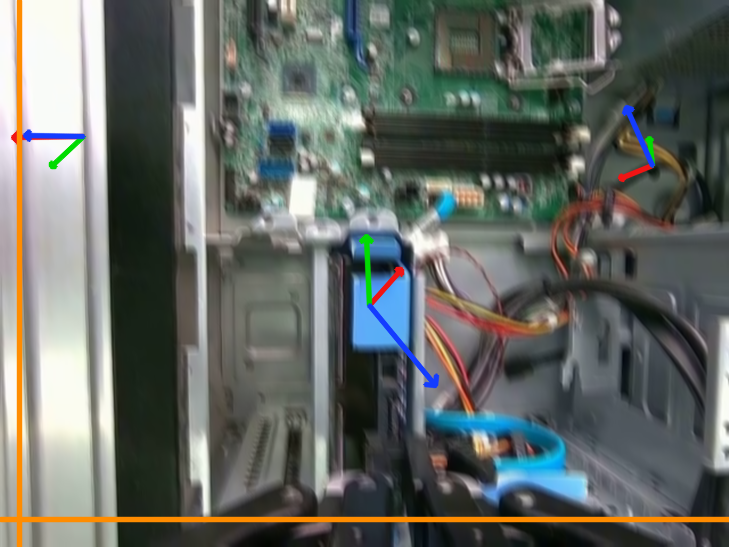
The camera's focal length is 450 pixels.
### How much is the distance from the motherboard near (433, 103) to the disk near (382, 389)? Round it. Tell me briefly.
~21 cm

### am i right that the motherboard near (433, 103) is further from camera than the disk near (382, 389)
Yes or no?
Yes.

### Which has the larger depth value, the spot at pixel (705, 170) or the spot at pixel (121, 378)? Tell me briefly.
My answer is the spot at pixel (705, 170).

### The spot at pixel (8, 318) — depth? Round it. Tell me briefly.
Its depth is about 30 cm.

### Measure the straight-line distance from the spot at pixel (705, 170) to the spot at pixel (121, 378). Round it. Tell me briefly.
Roughly 41 cm.

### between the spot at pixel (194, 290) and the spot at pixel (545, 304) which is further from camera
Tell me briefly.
My answer is the spot at pixel (545, 304).

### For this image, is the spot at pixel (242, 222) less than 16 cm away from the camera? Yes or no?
No.

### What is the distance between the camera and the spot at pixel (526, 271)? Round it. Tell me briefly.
That's 33 cm.

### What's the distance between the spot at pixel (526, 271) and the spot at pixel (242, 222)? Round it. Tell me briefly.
I get 21 cm.

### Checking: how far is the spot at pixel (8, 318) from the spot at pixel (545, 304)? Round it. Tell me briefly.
It's about 35 cm.

